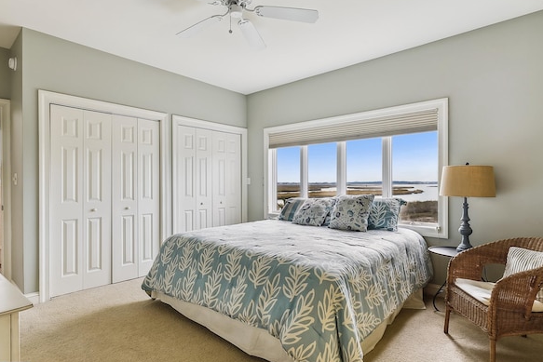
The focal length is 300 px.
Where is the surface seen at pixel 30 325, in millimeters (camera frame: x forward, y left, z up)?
(2407, 1955, -1170)

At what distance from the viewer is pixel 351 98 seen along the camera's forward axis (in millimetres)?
3811

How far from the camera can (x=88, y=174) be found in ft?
10.7

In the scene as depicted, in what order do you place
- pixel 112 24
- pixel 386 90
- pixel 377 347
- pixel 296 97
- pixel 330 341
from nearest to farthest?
pixel 330 341 < pixel 377 347 < pixel 112 24 < pixel 386 90 < pixel 296 97

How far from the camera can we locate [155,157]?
3.86 meters

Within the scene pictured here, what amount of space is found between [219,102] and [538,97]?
3.68 meters

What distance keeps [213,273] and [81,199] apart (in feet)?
6.25

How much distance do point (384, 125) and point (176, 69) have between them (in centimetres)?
268

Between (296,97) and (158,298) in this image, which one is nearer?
(158,298)

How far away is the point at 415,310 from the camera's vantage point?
2.81 meters

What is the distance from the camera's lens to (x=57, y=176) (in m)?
3.05

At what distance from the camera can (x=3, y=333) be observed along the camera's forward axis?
893mm

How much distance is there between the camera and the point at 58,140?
3.06m

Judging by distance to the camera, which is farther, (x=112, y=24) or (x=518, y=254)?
(x=112, y=24)

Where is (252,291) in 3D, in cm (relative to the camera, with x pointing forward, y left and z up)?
(199, 12, -73)

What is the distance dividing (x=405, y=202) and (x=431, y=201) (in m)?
0.28

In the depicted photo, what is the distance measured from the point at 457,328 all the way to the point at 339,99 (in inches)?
108

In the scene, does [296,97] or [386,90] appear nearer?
[386,90]

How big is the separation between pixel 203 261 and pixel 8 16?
2746 millimetres

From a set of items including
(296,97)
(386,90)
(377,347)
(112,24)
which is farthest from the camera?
(296,97)

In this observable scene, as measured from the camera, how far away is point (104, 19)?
2.71 m

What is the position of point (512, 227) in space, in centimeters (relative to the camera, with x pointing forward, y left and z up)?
(275, -214, -41)

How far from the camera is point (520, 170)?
2.71 metres
